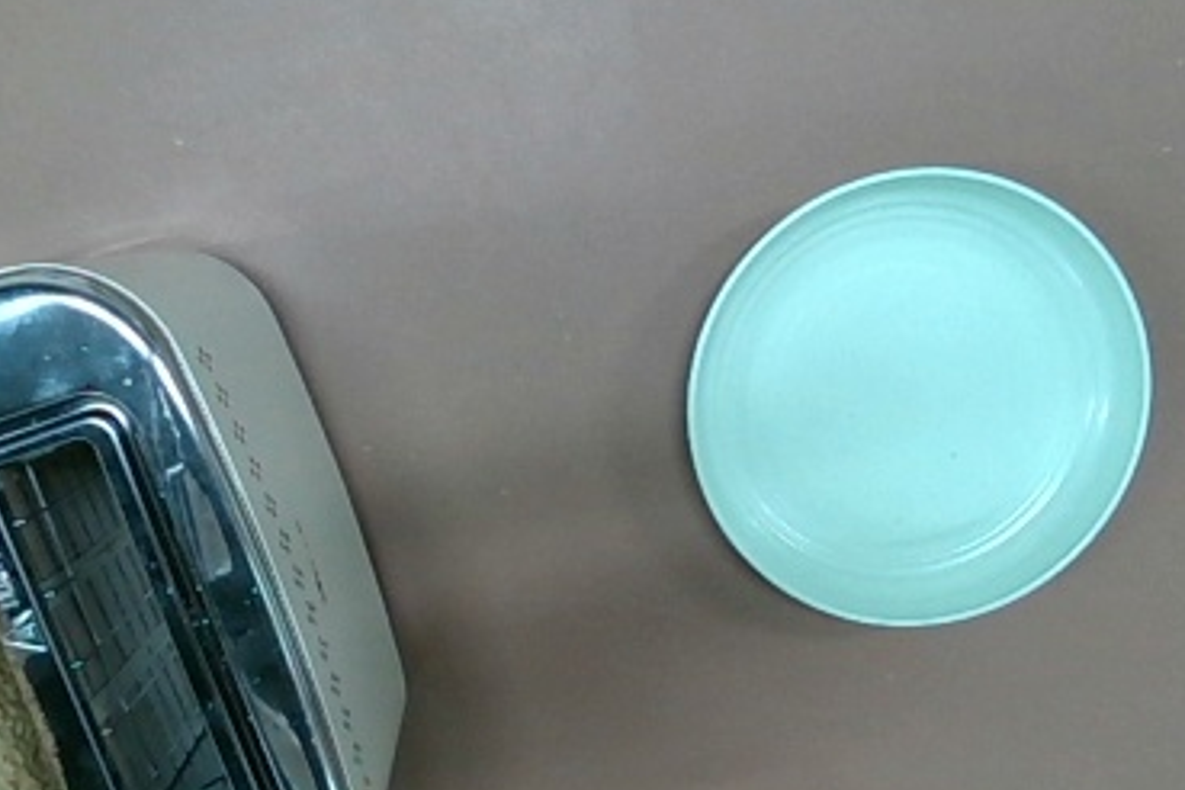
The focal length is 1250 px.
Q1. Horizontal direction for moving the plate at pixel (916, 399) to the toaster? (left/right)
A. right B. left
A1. B

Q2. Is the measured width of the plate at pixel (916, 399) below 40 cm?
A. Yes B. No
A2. A

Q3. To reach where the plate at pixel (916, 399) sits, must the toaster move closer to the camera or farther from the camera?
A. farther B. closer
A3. A

